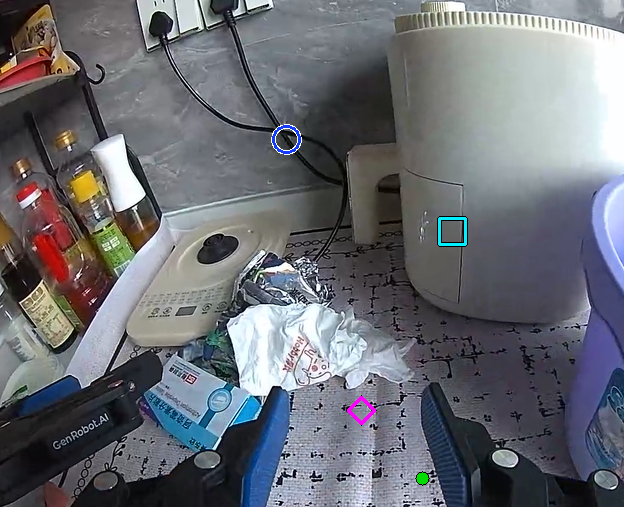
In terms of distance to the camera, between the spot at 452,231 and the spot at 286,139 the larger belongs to the spot at 286,139.
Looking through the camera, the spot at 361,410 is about 0.250 meters away.
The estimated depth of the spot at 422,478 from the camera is 0.193 meters.
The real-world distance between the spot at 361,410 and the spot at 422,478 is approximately 0.073 meters.
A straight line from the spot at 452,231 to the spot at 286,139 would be 0.265 meters long.
